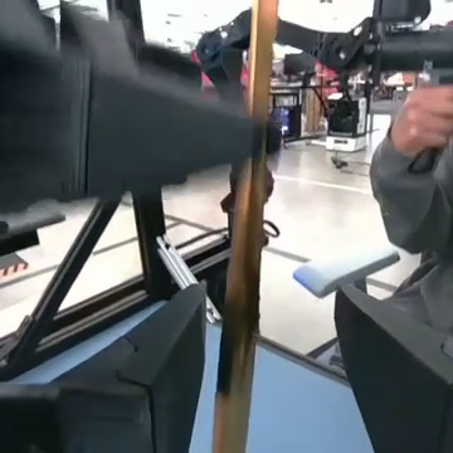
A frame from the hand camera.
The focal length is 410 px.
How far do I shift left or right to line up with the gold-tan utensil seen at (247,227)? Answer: Close to 7 mm left.
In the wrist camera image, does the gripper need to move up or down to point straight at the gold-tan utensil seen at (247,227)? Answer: In the picture, up.
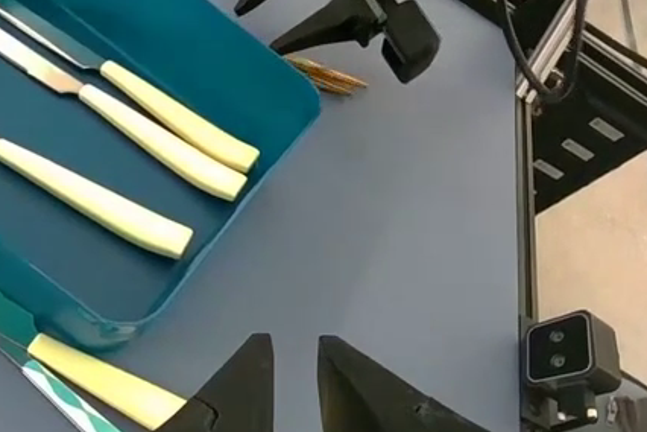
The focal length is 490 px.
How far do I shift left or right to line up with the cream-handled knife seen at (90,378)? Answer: Close to 82 mm left.
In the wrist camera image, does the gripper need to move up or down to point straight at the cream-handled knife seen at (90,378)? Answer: In the picture, down.
